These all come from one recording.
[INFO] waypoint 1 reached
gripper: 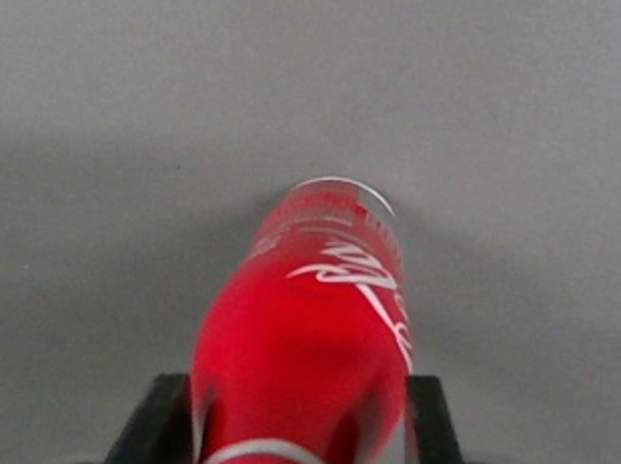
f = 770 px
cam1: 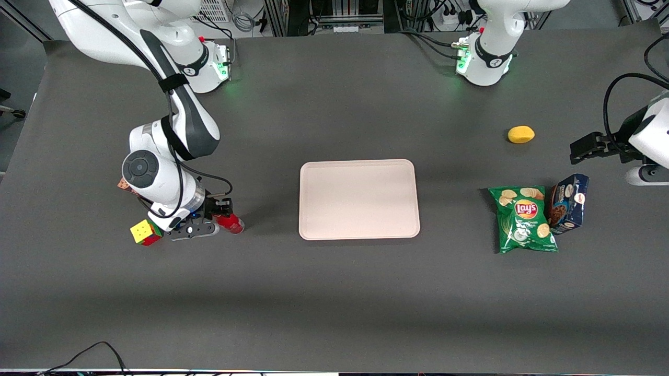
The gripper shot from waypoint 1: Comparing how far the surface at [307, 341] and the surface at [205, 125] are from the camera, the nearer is the surface at [307, 341].
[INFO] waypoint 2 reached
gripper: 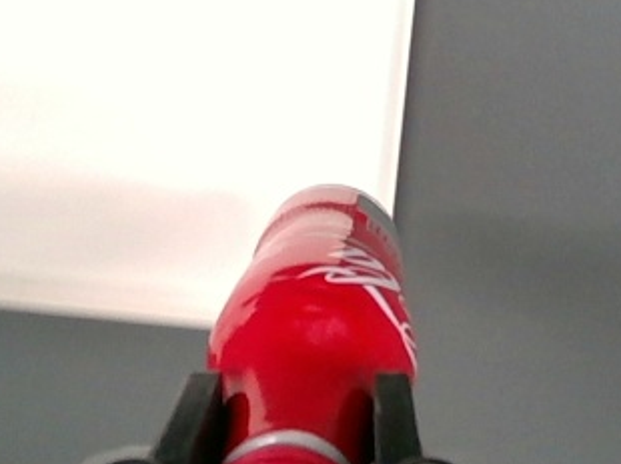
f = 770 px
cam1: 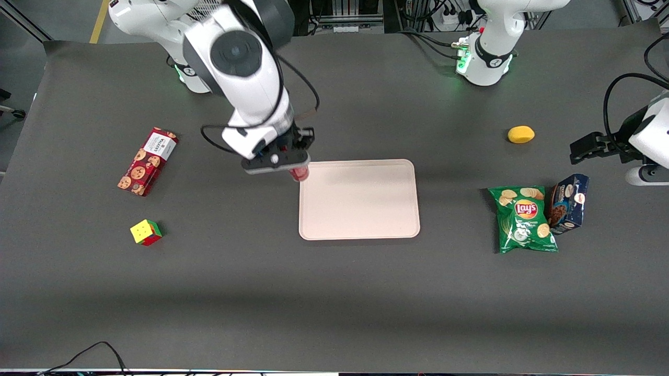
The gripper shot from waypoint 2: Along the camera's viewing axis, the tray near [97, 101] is 47cm out.
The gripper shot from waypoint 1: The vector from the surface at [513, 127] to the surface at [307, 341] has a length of 15cm.
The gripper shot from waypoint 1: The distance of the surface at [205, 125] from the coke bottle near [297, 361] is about 15cm.
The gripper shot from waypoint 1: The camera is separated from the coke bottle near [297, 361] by 15cm.
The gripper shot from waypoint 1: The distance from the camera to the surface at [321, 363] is 15cm.
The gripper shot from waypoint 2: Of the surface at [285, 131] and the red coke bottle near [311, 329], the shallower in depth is the red coke bottle near [311, 329].
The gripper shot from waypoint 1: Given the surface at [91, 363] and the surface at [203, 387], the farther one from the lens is the surface at [91, 363].
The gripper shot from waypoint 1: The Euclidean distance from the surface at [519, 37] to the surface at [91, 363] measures 21cm.
